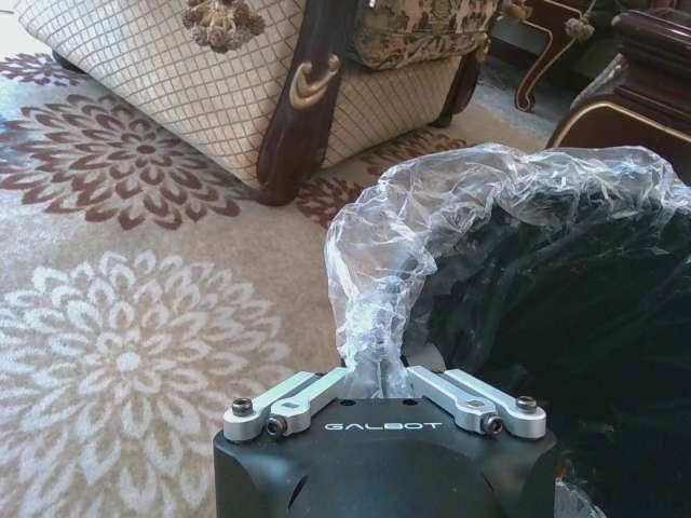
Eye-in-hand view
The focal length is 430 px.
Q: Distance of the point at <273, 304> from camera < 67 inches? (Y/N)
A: Y
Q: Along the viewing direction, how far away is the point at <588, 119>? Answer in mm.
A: 598 millimeters
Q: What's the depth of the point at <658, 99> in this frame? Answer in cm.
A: 53.7 centimeters
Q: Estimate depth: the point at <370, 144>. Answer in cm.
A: 109.7 centimeters
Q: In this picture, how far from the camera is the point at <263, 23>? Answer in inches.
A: 21.4 inches
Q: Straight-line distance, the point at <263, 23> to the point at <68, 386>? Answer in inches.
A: 20.6 inches
